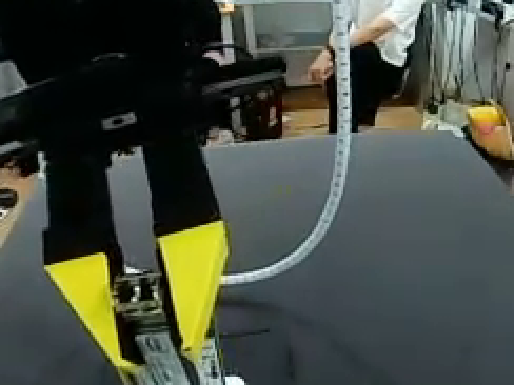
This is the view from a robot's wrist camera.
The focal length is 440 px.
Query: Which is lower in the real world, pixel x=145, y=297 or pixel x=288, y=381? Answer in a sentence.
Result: Pixel x=288, y=381 is lower.
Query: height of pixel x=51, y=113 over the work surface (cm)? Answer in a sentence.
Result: It's 25.4 centimetres up.
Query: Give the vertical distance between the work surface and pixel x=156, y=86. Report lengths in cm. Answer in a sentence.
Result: It's 25.6 centimetres up.
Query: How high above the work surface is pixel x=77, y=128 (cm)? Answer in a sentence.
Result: It's 24.6 centimetres up.
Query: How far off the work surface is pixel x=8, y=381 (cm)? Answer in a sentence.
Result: It's 0.0 centimetres up.
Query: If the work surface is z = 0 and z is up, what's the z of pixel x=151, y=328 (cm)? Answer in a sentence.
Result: Its height is 20.8 centimetres.
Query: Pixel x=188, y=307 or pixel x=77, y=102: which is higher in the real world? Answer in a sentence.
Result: It's pixel x=77, y=102.
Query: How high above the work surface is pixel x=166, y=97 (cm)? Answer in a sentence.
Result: Its height is 25.3 centimetres.
